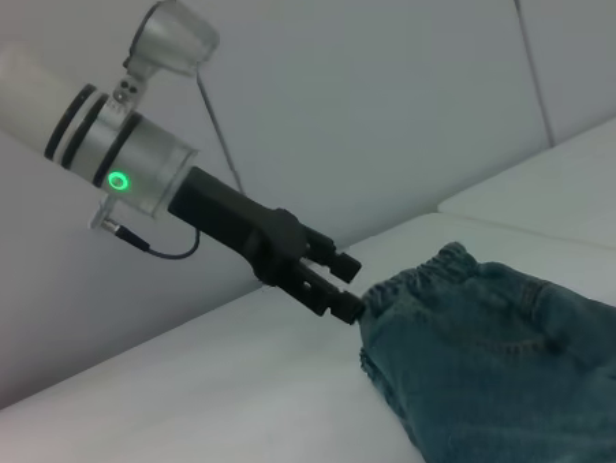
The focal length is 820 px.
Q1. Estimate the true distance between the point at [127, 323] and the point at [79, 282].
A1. 6.8cm.

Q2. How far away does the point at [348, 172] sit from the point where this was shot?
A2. 96.3cm.

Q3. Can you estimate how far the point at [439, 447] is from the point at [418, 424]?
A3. 3.1cm.

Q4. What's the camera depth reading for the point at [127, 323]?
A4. 90.8cm.

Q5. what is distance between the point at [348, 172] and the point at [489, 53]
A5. 23.2cm.

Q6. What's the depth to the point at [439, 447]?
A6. 48.7cm.

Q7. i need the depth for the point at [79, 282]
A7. 88.1cm.

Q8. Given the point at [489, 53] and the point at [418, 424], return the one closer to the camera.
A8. The point at [418, 424].

